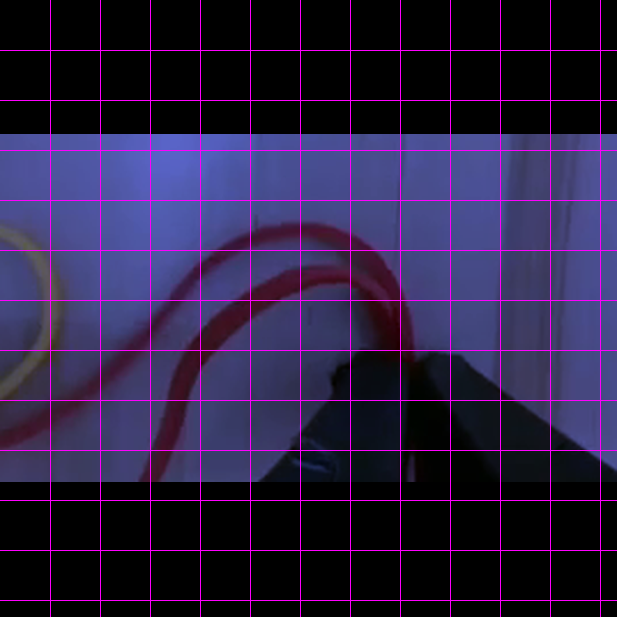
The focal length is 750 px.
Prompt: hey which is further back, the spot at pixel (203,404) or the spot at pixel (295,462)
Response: spot at pixel (203,404)

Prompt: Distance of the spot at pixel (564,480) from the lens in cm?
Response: 6.7

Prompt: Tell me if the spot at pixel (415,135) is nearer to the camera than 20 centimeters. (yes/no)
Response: yes

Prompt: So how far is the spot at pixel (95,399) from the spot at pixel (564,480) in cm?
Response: 5.8

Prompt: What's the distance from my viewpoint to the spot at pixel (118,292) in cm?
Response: 9.5

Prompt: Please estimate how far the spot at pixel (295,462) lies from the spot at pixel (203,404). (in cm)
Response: 2.9

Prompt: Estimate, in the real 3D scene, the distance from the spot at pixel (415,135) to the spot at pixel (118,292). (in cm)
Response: 4.2

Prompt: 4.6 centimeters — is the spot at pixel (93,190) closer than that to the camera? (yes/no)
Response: no

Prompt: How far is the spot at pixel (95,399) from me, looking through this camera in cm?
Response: 9.7

